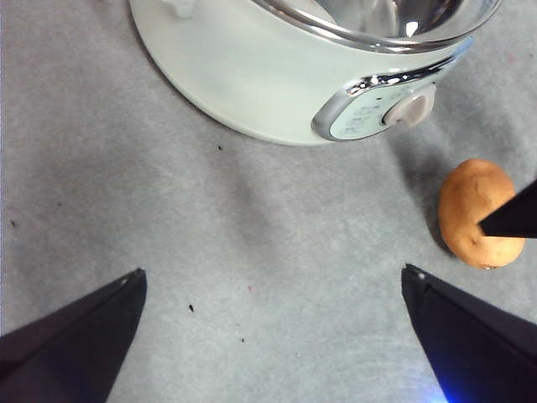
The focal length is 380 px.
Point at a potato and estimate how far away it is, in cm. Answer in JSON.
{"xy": [478, 186], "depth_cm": 31.2}
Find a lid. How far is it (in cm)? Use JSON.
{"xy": [323, 18], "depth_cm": 18.9}
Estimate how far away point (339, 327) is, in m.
0.291
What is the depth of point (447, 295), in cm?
10.6
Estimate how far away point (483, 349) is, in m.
0.091
